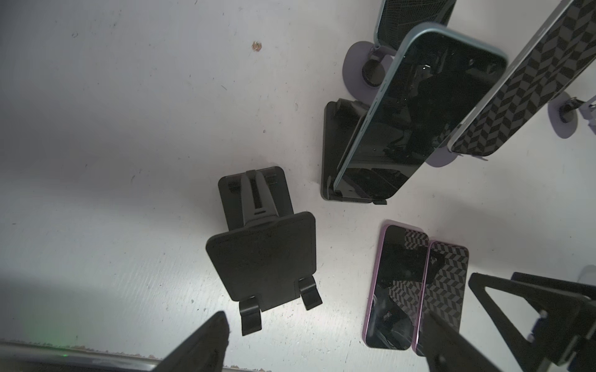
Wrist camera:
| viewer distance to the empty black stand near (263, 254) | 14.4 cm |
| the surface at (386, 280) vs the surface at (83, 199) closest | the surface at (83, 199) |
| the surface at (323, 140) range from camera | 25.7 cm |
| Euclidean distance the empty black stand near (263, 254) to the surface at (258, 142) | 14.1 cm |
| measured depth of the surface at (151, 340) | 20.1 cm |
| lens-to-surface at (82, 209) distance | 19.1 cm |
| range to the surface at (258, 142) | 24.0 cm |
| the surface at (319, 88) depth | 26.5 cm |
